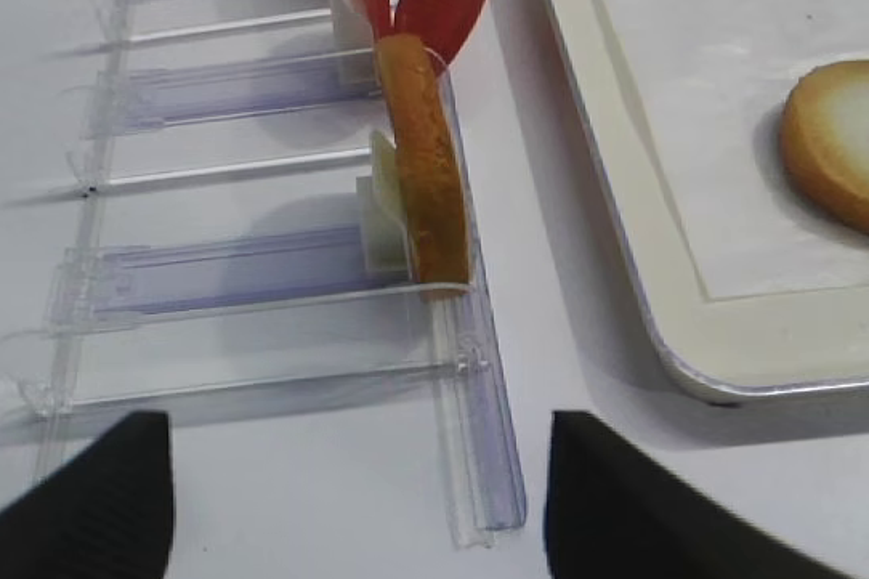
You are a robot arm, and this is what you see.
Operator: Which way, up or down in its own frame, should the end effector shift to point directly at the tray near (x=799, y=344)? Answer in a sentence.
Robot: In the tool frame, the vertical direction toward the tray near (x=799, y=344) is down.
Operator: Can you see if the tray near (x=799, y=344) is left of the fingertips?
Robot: nope
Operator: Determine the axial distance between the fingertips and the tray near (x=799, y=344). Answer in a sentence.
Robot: The axial distance from the jaws to the tray near (x=799, y=344) is 0.165 m.
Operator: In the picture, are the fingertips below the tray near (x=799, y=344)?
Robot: Yep.
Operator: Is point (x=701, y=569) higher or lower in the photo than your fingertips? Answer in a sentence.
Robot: Point (x=701, y=569) is lower in the photo.
